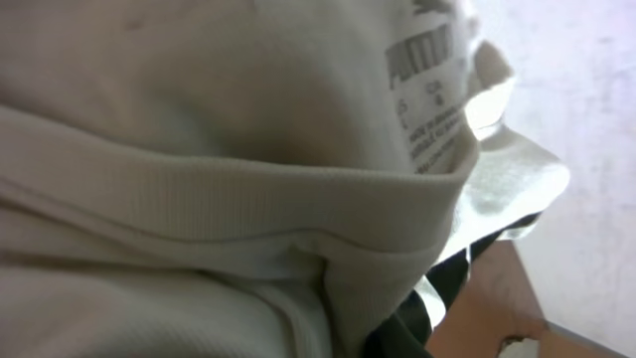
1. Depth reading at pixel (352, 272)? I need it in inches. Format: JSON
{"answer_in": 3.0}
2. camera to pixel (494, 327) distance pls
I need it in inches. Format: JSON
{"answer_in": 26.2}
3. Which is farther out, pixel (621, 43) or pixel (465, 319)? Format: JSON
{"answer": "pixel (465, 319)"}
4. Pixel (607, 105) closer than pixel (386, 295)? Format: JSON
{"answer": false}
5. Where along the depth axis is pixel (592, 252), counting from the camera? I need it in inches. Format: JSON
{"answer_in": 19.8}
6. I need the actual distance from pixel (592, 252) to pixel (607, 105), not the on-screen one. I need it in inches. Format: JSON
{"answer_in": 13.2}
